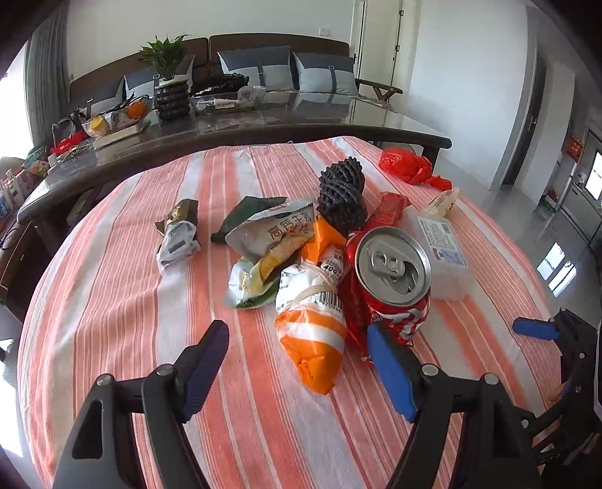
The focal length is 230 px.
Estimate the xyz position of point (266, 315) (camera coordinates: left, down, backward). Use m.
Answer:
(0.021, 0.039, -0.159)

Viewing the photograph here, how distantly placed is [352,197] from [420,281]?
0.322 feet

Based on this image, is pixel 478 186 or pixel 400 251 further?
pixel 478 186

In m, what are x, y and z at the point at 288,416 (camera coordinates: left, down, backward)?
(0.005, 0.091, -0.112)

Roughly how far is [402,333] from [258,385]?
91 mm

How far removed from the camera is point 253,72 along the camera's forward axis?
1.29 m

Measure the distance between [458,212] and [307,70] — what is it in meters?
1.88

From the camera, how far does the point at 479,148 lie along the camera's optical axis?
5.048 ft

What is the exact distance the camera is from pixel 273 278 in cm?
16.4

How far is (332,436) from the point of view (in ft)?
0.34

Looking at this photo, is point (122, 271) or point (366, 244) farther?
point (122, 271)

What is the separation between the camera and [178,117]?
52.2 cm

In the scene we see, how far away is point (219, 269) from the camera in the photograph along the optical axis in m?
0.18

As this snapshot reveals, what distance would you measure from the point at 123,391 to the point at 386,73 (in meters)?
3.39

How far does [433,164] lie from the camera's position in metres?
0.67

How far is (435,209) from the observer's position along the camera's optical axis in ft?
0.70

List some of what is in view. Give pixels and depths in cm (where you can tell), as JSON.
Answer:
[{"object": "blue-printed label", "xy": [444, 256], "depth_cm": 16.8}, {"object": "small dark-and-white crumpled wrapper", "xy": [177, 237], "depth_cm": 16.1}, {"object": "rubber band", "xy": [321, 274]}, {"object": "crumpled red plastic bag", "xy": [410, 166], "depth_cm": 28.5}, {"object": "black foam mesh sleeve", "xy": [342, 199]}, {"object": "grey-and-yellow snack packet", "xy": [271, 241], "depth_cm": 16.1}]

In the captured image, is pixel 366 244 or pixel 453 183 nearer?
pixel 366 244
